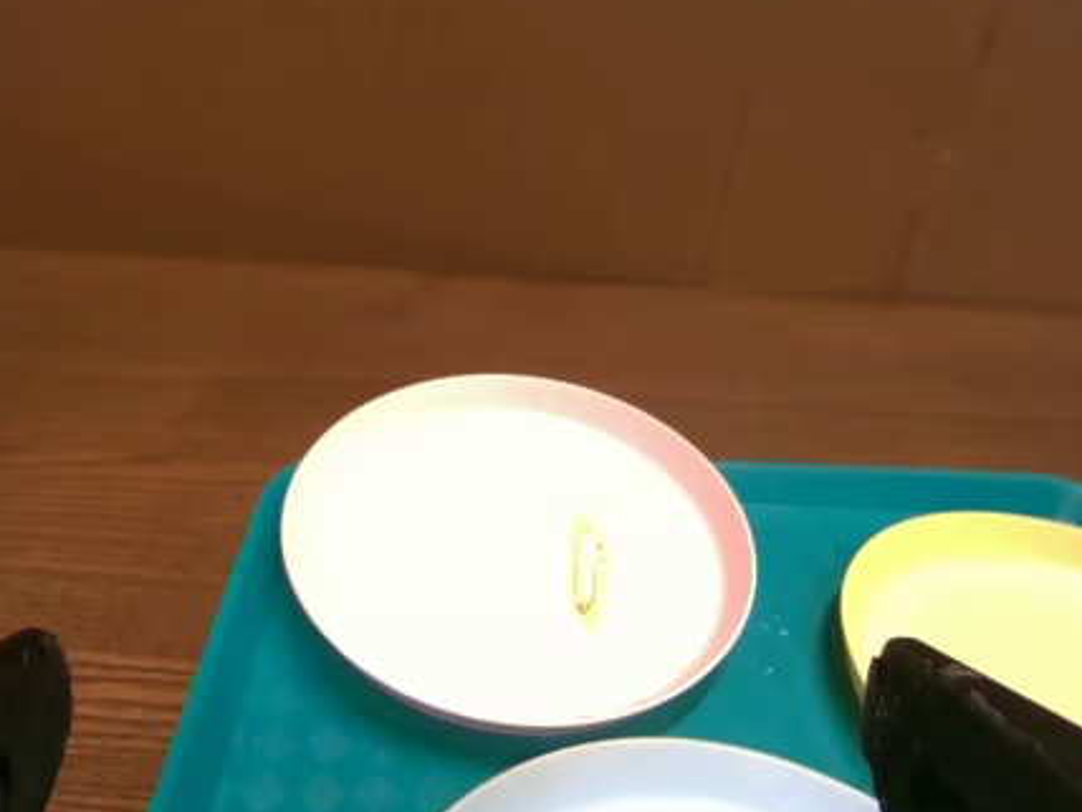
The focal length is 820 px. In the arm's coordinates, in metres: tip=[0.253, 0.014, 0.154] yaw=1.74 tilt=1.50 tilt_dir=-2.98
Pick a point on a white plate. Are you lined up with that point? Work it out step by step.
White plate: at (516, 545)
Going straight down, the gripper lands: below the image
Gap right in the image ≈ 0.030 m
Gap up in the image ≈ 0.199 m
Image right, in the arm's axes = (cos(yaw), sin(yaw)) = (cos(1.74), sin(1.74)) = (-0.168, 0.986)
Image up, in the arm's axes = (-sin(yaw), cos(yaw)) = (-0.986, -0.168)
Move = gap right * image right + gap up * image up = 0.030 * (-0.168, 0.986) + 0.199 * (-0.986, -0.168) = (-0.201, -0.004) m
Target = tip + move = (0.253, 0.014) + (-0.201, -0.004) = (0.052, 0.010) m
Distance to move = sqrt((-0.201)^2 + (-0.004)^2) = 0.201 m
Lined up (within 0.02 m)? 0.201 >= 0.02, so no
